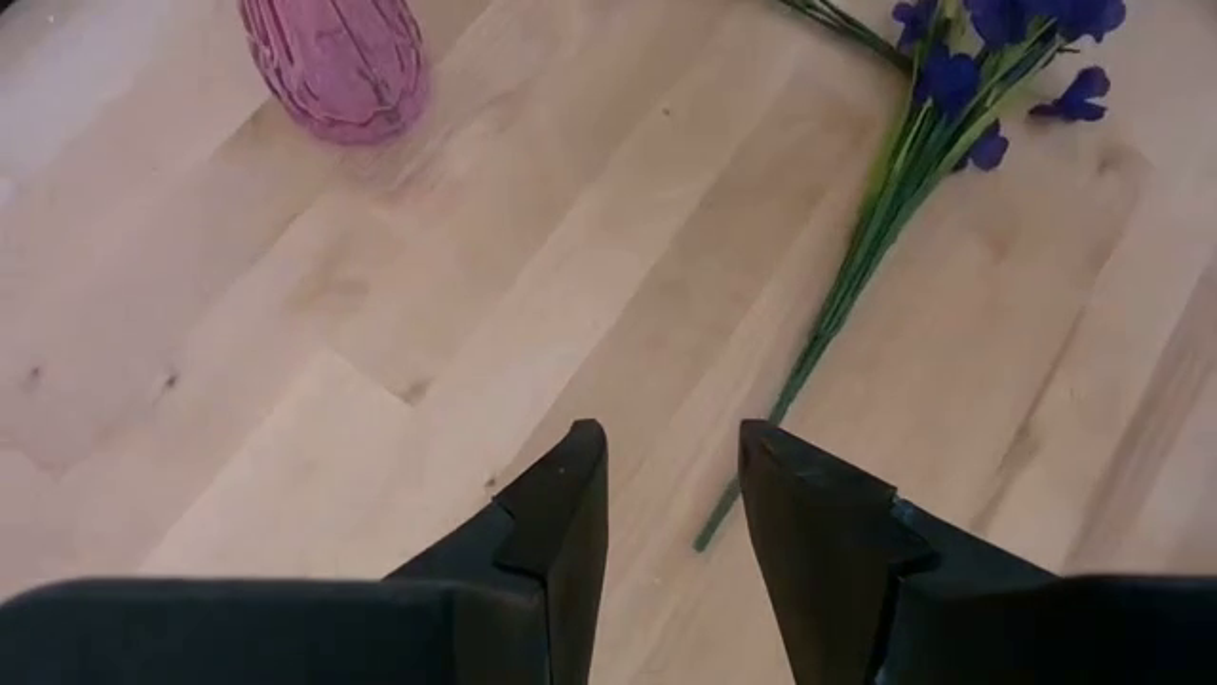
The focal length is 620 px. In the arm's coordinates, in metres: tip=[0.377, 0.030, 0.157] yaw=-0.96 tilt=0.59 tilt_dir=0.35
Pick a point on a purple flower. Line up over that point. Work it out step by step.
Purple flower: pixel (949, 84)
Going straight down, the gripper lands at: (576, 476)
Error right in the picture: about 0.161 m
Error up in the picture: about 0.171 m
Picture right, in the arm's axes = (cos(yaw), sin(yaw)) = (cos(-0.96), sin(-0.96)) = (0.574, -0.819)
Picture up, in the arm's axes = (-sin(yaw), cos(yaw)) = (0.819, 0.574)
Move = error right * picture right + error up * picture up = 0.161 * (0.574, -0.819) + 0.171 * (0.819, 0.574) = (0.232, -0.034) m
Target = tip + move = (0.377, 0.030) + (0.232, -0.034) = (0.609, -0.004) m
Distance to move = sqrt(0.232^2 + (-0.034)^2) = 0.234 m
Lined up to begin with (within 0.02 m)? 0.234 >= 0.02, so no
